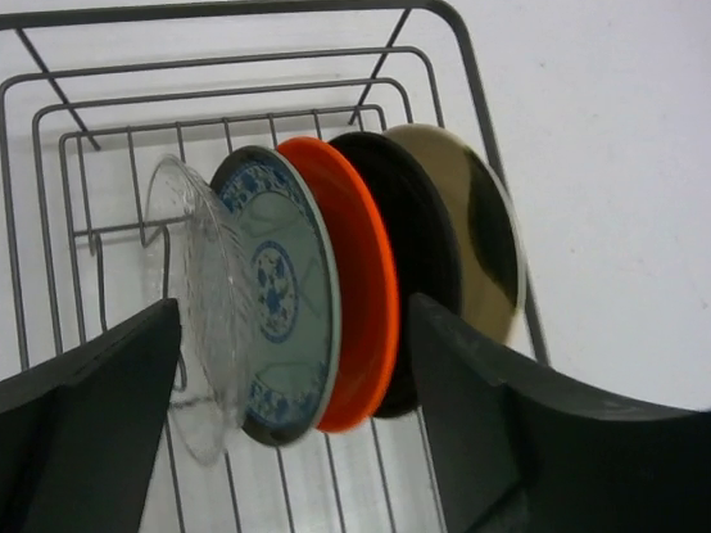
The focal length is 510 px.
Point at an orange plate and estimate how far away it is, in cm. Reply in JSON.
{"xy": [370, 305], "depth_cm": 21.4}
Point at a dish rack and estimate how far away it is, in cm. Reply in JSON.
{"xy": [31, 108], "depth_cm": 32.6}
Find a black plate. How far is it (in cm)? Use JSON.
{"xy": [404, 193], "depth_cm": 22.9}
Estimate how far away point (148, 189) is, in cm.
33.1
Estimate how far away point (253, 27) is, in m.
0.366
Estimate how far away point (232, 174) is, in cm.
26.9
